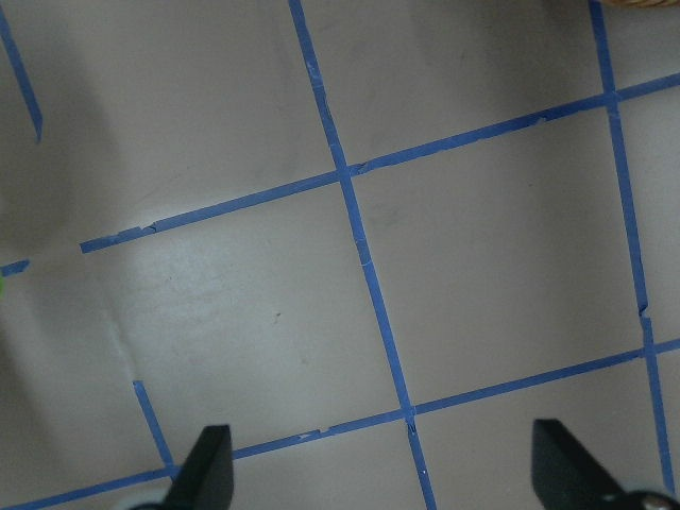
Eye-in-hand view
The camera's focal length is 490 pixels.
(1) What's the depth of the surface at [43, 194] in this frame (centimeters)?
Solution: 44.1 cm.
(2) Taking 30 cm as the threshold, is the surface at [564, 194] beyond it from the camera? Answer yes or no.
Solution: Yes.
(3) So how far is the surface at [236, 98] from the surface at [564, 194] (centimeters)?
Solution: 29.8 cm.
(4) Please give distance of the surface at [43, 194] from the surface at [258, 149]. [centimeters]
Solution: 19.9 cm.
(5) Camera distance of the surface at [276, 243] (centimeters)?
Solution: 44.8 cm.
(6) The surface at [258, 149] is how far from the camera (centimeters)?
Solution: 43.0 cm.
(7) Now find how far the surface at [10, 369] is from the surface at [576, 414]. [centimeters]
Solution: 55.2 cm.
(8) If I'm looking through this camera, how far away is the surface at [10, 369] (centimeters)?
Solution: 47.7 cm.
